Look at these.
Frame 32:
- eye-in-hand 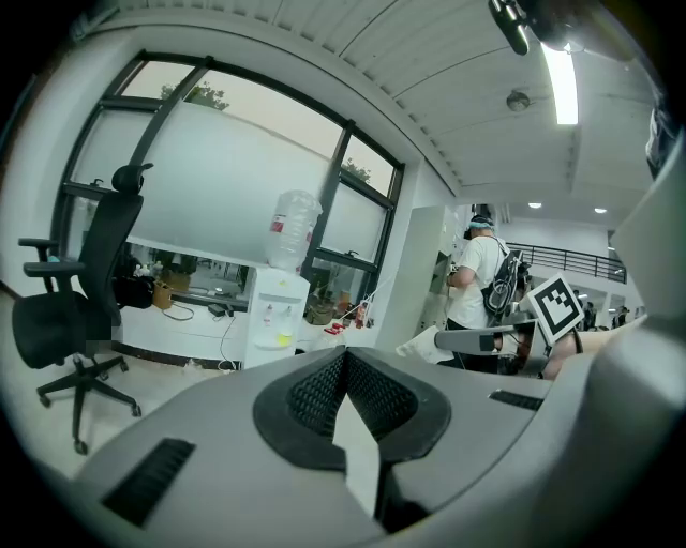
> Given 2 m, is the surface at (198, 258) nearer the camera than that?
yes
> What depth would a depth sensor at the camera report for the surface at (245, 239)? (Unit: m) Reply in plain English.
1.24 m.
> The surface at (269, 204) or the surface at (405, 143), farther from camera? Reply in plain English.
The surface at (405, 143) lies farther out.
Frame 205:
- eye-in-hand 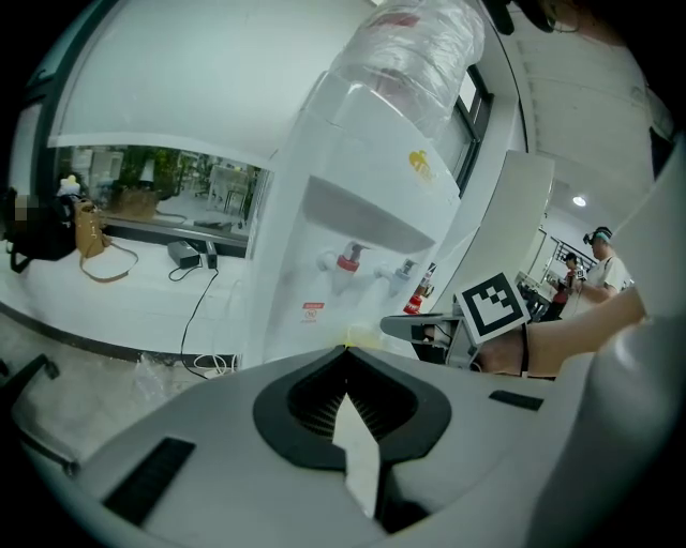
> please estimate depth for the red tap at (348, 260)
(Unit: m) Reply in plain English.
That's 0.17 m.
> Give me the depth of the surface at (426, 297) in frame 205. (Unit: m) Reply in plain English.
The depth is 1.23 m.
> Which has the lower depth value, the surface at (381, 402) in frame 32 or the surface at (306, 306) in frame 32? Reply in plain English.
The surface at (381, 402) in frame 32 is closer to the camera.
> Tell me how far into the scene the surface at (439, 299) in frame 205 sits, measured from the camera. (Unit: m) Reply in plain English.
About 1.27 m.
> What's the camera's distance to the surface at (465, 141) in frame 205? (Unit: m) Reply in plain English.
Approximately 0.99 m.
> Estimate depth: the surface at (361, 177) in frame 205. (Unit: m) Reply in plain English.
It's about 0.14 m away.
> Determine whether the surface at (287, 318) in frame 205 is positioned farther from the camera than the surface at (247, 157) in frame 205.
no
